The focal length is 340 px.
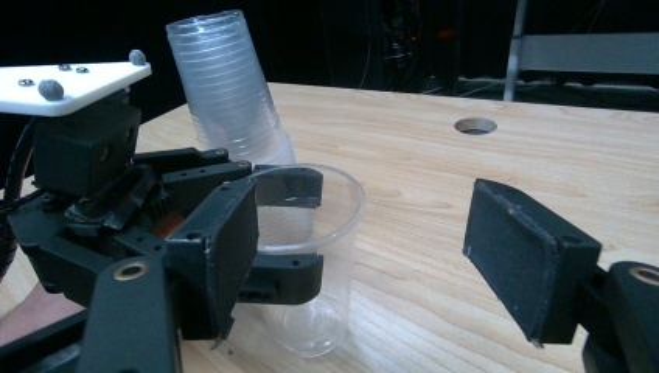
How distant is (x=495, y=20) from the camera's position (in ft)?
5.965

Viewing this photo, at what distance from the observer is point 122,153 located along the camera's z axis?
15.4 cm

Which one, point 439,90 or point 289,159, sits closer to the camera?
point 289,159

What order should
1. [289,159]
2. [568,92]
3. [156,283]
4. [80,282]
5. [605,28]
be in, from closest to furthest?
[156,283] → [80,282] → [289,159] → [605,28] → [568,92]

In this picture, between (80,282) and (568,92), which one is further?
(568,92)

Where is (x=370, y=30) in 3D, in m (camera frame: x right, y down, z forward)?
(0.188, -0.703, 1.519)

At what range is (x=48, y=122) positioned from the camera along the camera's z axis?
0.414ft

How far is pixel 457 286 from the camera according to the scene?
0.775 ft

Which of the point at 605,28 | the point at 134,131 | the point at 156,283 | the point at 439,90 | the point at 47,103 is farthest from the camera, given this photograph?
the point at 439,90

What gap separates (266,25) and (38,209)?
1555mm

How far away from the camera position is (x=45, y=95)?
0.110 meters

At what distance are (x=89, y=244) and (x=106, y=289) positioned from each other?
0.103 m

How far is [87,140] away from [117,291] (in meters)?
0.093

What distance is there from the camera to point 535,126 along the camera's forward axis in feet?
1.309

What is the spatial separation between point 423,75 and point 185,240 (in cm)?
221.8

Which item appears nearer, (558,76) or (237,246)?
(237,246)

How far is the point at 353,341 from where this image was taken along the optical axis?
21.5cm

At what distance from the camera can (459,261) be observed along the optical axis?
254mm

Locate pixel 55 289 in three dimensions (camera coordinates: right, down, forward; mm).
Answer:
(-114, 43, 140)

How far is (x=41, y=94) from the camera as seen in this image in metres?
0.110

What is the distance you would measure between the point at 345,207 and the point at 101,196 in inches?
4.61

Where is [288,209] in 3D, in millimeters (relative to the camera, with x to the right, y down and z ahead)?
(-24, 13, 198)

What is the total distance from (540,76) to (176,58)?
2.124 m
